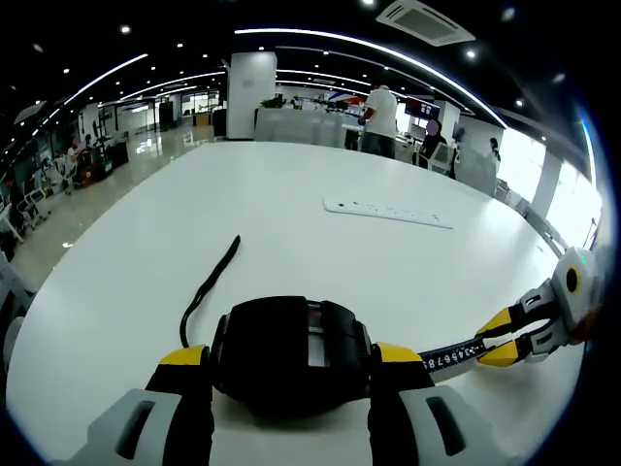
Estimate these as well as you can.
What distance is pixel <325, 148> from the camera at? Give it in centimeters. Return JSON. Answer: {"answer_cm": 78.2}
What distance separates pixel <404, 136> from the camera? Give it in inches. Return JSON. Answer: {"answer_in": 127.1}
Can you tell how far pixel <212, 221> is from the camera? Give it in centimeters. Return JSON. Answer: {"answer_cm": 28.1}
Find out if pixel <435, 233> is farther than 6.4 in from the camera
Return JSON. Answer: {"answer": true}
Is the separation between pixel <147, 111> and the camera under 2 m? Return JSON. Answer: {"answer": false}
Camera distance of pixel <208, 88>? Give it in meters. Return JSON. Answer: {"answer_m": 4.107}
